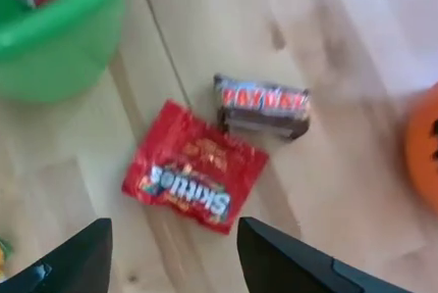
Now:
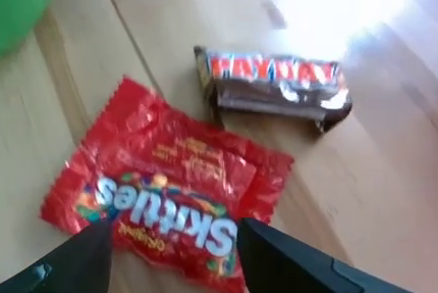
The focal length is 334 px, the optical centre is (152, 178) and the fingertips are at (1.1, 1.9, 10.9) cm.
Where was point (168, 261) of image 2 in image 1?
[190, 215]
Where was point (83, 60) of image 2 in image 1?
[139, 82]
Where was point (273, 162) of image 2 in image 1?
[255, 158]
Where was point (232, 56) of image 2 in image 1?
[238, 88]
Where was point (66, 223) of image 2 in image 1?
[135, 194]
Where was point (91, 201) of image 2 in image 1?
[148, 181]
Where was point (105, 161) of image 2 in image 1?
[156, 156]
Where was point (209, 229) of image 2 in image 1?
[213, 198]
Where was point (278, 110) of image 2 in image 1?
[262, 128]
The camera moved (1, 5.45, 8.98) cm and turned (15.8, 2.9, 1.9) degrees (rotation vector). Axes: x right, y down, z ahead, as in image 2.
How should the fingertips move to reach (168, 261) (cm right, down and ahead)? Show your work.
Match in image 1: (190, 215)
Lens distortion: small
Corrected for the turn = (190, 215) rotated by (-15.8, -2.9, -1.9) degrees = (178, 312)
Disparity in y = 312 - 261 = 51 px
Pixels from centre = 312 - 178 = 134 px
Depth = (focal length * move down - pixels from centre * move ahead) / disparity = (334 * 5.45 - 134 * 8.98) / 51 = (1820.3 - 1203.32) / 51 = 616.98 / 51 = 12.1 cm
Right of the camera = (x - centre x) * depth / focal length = (168 - 152) * 12.1 / 334 = 0.6 cm
Down from the camera = (y - centre y) * depth / focal length = (261 - 178) * 12.1 / 334 = 3.0 cm
From the fingertips = (right, down, depth) - fingertips = (0.6, 3.0, 12.1) - (1.1, 1.9, 10.9) = (-0.5, 1.1, 1.2) cm
If I closed now, would that point be between the fingertips? maybe
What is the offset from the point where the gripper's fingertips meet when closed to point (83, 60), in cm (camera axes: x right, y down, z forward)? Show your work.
Match in image 1: (139, 82)
Lens distortion: small
Corrected for the turn = (139, 82) rotated by (-15.8, -2.9, -1.9) degrees = (121, 177)
Disparity in y = 177 - 60 = 117 px
Pixels from centre = 177 - 178 = -1 px
Depth = (focal length * move down - pixels from centre * move ahead) / disparity = (334 * 5.45 - (-1) * 8.98) / 117 = (1820.3 - (-8.98)) / 117 = 1829.28 / 117 = 15.6 cm
Right of the camera = (x - centre x) * depth / focal length = (83 - 152) * 15.6 / 334 = -3.2 cm
Down from the camera = (y - centre y) * depth / focal length = (60 - 178) * 15.6 / 334 = -5.5 cm
From the fingertips = (right, down, depth) - fingertips = (-3.2, -5.5, 15.6) - (1.1, 1.9, 10.9) = (-4.3, -7.4, 4.7) cm
If I closed now, would that point be between the fingertips? no
